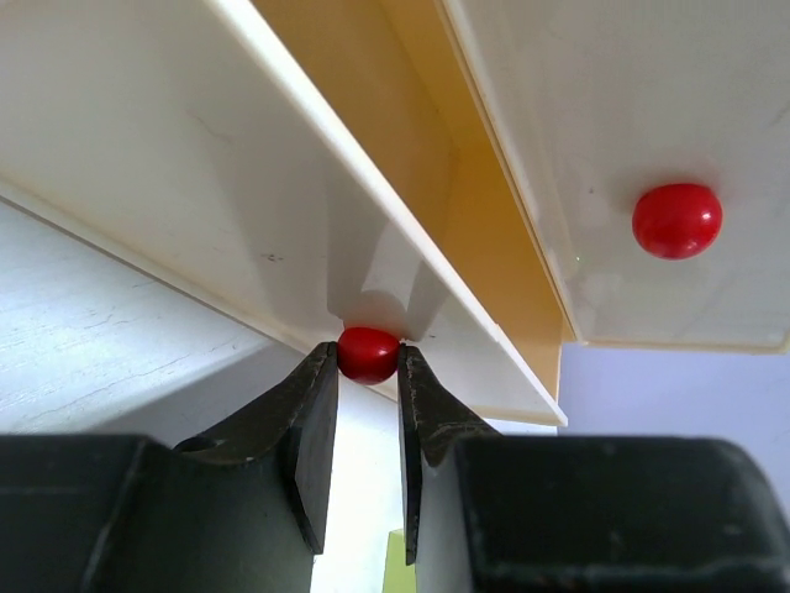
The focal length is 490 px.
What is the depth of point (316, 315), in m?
0.13
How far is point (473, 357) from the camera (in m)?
0.14
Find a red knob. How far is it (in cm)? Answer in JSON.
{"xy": [679, 216], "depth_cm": 11.3}
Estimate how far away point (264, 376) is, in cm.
16.1
